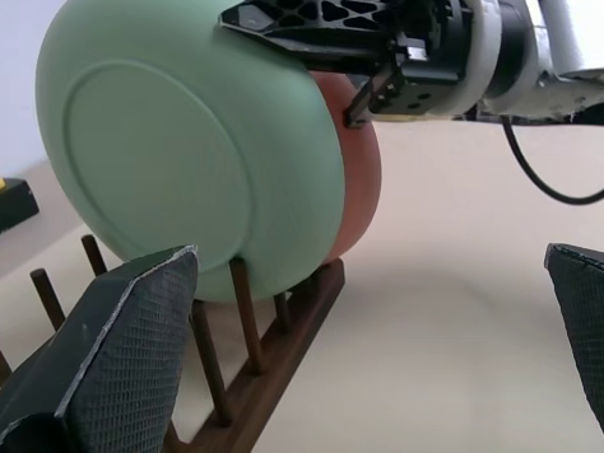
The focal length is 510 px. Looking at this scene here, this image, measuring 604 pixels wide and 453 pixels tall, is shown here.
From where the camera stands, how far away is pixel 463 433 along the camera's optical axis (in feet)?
0.875

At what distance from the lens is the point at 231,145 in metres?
0.230

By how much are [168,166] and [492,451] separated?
0.219 m

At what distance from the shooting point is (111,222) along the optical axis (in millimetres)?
291

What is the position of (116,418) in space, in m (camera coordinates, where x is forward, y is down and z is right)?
(0.067, 0.025, -0.024)

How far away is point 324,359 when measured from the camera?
0.332 metres

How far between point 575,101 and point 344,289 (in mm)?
212

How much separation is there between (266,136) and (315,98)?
28 millimetres

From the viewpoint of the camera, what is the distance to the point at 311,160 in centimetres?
23.1

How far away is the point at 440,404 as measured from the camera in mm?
286

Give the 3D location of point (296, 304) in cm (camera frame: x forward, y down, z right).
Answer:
(35.8, 5.5, -0.3)

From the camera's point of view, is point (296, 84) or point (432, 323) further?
point (432, 323)

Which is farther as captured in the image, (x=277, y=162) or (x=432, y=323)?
(x=432, y=323)

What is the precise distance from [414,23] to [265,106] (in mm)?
79

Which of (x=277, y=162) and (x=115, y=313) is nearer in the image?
(x=115, y=313)

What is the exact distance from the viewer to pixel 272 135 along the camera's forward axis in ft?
0.733

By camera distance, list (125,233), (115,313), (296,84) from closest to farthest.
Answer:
(115,313), (296,84), (125,233)

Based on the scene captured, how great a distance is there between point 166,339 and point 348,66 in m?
0.182

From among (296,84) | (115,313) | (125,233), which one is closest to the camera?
(115,313)

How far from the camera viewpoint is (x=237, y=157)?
0.232 m

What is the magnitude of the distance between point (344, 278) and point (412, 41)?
0.732 feet

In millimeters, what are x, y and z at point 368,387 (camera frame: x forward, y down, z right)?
(305, 98, 41)

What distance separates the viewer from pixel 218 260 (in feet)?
0.894
